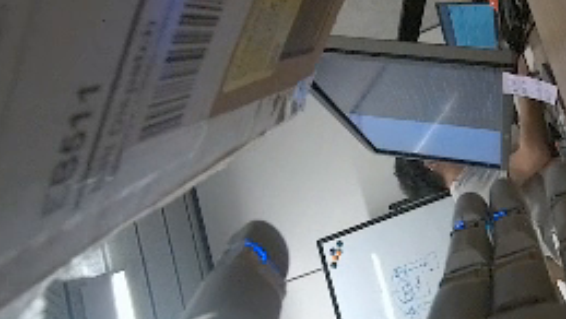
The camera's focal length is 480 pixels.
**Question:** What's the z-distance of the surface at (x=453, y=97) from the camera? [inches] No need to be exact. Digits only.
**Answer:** 29

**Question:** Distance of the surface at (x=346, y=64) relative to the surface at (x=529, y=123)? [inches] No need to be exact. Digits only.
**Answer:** 32

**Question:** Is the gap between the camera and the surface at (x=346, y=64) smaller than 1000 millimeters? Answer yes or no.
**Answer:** Yes

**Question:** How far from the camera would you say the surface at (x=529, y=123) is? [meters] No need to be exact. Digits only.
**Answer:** 1.27

